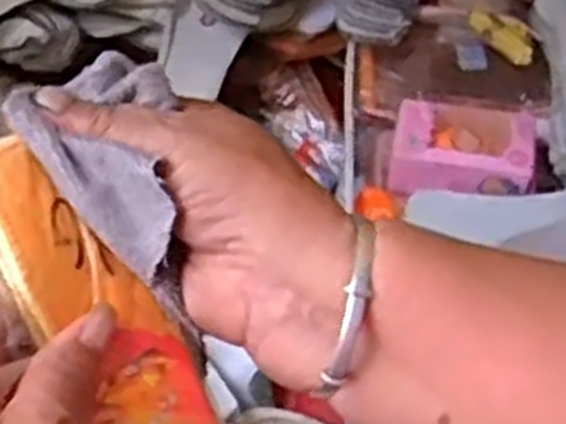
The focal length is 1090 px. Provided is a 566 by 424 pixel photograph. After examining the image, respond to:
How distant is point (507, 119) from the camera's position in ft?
2.926

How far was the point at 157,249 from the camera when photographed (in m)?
0.364

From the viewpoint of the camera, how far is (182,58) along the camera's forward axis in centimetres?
93.2

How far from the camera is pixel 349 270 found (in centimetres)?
35.0

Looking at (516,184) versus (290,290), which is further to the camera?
(516,184)

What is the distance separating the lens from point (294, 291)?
354 millimetres

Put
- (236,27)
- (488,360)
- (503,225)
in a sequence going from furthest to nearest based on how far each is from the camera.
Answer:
(236,27) → (503,225) → (488,360)

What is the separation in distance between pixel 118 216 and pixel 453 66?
0.625 m

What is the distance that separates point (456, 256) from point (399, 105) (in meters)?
0.563

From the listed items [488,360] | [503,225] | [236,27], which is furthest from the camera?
[236,27]

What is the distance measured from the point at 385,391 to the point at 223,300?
2.44 inches

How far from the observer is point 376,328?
351 mm

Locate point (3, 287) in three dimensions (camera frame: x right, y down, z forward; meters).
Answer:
(-0.091, 0.025, 0.347)

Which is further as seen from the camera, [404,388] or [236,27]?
[236,27]

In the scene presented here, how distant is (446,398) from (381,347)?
2.7 cm

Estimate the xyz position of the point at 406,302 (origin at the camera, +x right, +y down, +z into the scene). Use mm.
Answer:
(39, 29, 348)

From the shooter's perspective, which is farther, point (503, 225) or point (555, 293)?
point (503, 225)

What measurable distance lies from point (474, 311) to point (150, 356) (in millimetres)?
110

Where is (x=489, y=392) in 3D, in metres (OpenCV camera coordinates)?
(0.066, 0.058, 0.349)

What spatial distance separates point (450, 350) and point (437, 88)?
0.618 m

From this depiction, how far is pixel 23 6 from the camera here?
0.921 metres

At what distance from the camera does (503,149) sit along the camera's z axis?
0.877 m

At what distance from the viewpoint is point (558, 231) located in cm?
83.8
